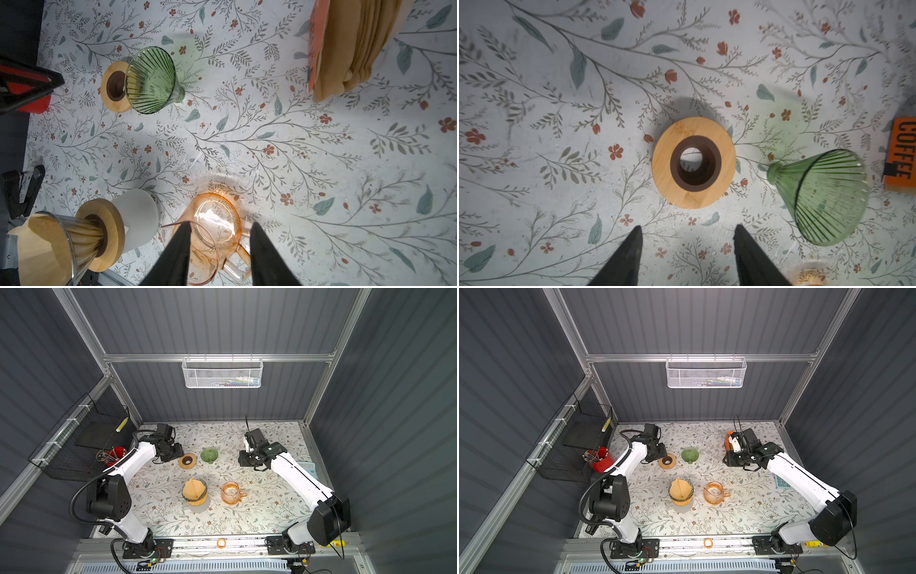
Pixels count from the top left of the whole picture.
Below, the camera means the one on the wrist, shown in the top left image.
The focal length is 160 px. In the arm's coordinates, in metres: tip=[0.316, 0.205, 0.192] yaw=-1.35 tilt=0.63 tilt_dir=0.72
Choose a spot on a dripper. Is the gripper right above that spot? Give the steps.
Dripper: at (85, 236)
Spot straight below the gripper: (255, 180)
Error right in the image ≈ -0.201 m
Error up in the image ≈ -0.057 m
Image right, in the arm's axes = (cos(yaw), sin(yaw)) = (cos(-1.35), sin(-1.35)) = (0.219, -0.976)
Image up, in the arm's axes = (-sin(yaw), cos(yaw)) = (0.976, 0.219)
Move = error right * image right + error up * image up = -0.201 * (0.219, -0.976) + (-0.057) * (0.976, 0.219) = (-0.100, 0.184) m
New position = tip + move = (0.316, 0.205) + (-0.100, 0.184) = (0.216, 0.389) m
Distance to move = sqrt((-0.100)^2 + 0.184^2) = 0.209 m
Lined up (within 0.02 m)? 0.209 >= 0.02, so no
